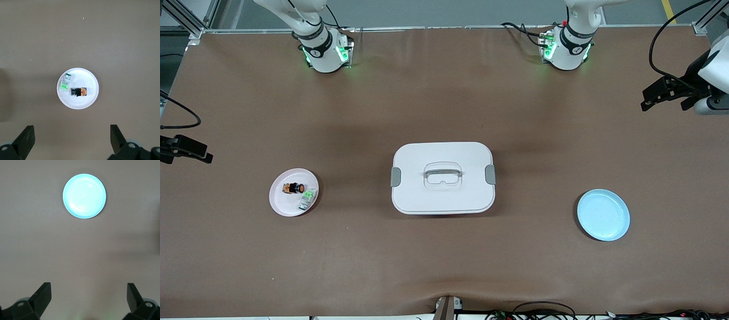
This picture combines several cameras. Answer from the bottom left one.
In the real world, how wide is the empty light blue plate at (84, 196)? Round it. 7 inches
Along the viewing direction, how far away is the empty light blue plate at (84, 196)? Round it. 22 inches
